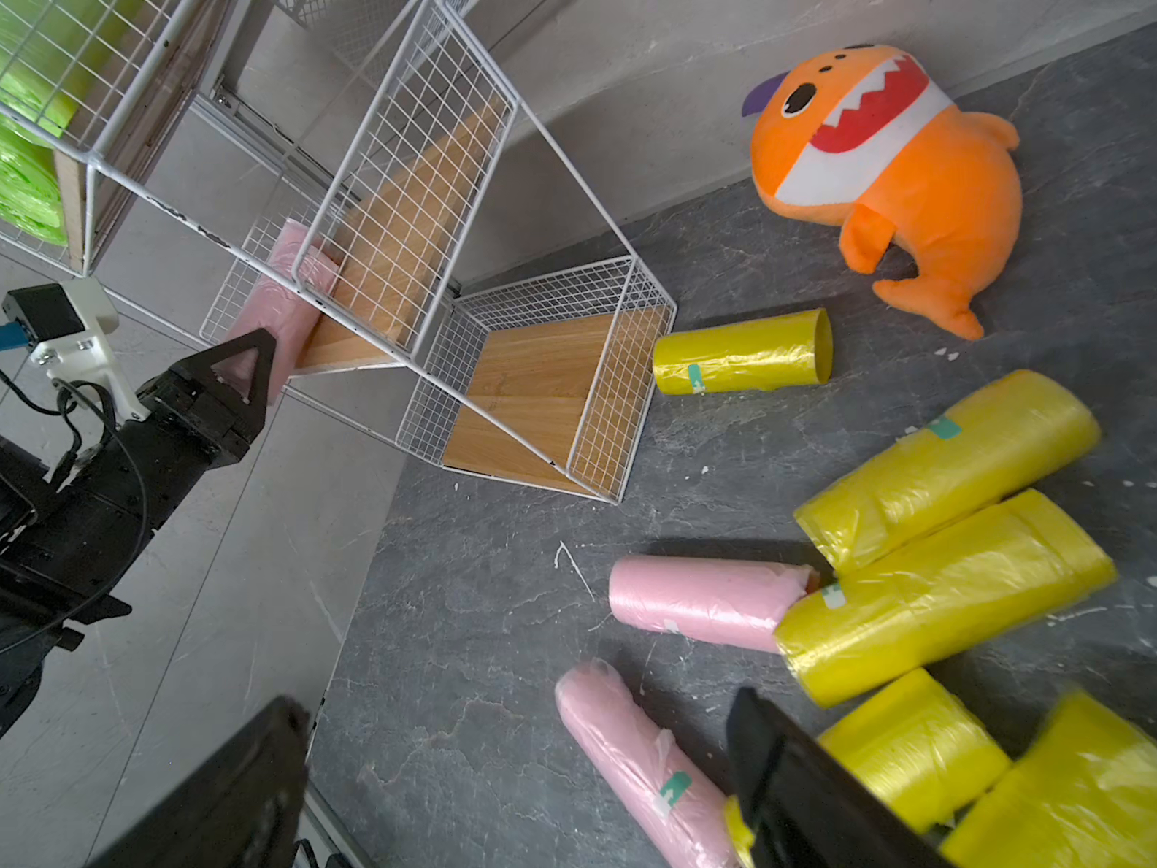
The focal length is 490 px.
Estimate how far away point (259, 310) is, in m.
0.41
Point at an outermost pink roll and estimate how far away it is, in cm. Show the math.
Pixel: (672, 801)
Endpoints: (619, 796), (680, 750)
Span in the image = sqrt((680 - 619)^2 + (796 - 750)^2) = 76 px
Real span: about 4.8 cm
Depth = focal length * real span / span in the image = 490 * 4.8 / 76 = 30.9 cm
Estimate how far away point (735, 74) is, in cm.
44.0
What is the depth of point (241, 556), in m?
0.66
